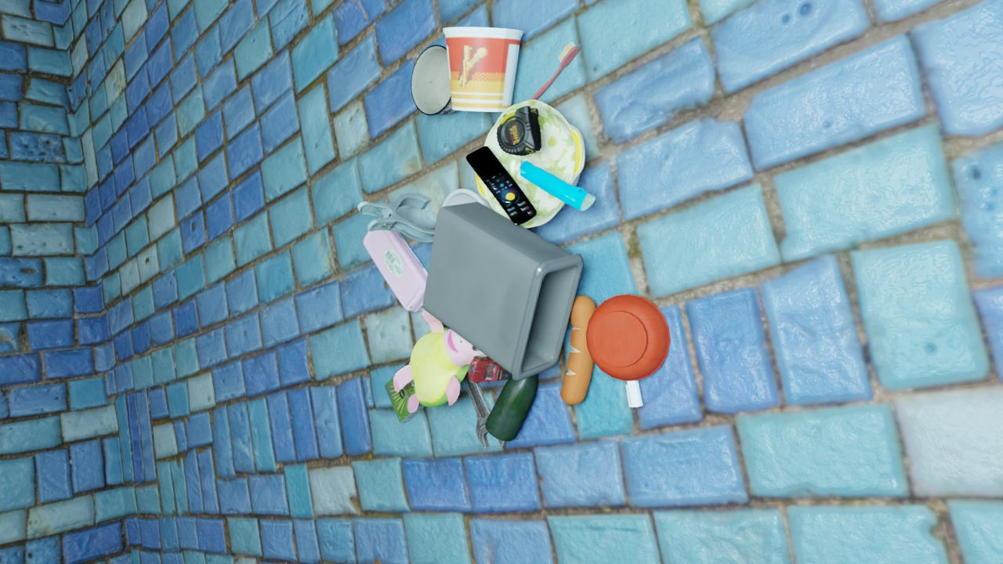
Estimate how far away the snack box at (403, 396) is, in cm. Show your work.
Opposite edges: (393, 376), (410, 419)
Actual span parallel to the image plane ≈ 8.7 cm
Span in pixels = √((410 − 393)² + (419 − 376)²) = 46 px
Focal length ≈ 720 px
Distance = focal length × actual span / span in pixels = 720 × 8.7 / 46 = 136.2 cm
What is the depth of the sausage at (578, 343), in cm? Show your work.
Opposite edges: (586, 295), (573, 405)
Actual span parallel to the image plane ≈ 16.3 cm
Span in pixels = √((586 − 573)² + (405 − 295)²) = 111 px
Distance = focal length × actual span / span in pixels = 720 × 16.3 / 111 = 105.7 cm
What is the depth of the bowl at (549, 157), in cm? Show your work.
Opposite edges: (557, 109), (497, 212)
Actual span parallel to the image plane ≈ 18.1 cm
Span in pixels = √((557 − 497)² + (212 − 109)²) = 119 px
Distance = focal length × actual span / span in pixels = 720 × 18.1 / 119 = 109.5 cm
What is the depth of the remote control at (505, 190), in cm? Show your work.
Opposite edges: (474, 150), (528, 221)
Actual span parallel to the image plane ≈ 13.4 cm
Span in pixels = √((528 − 474)² + (221 − 150)²) = 89 px
Distance = focal length × actual span / span in pixels = 720 × 13.4 / 89 = 108.4 cm
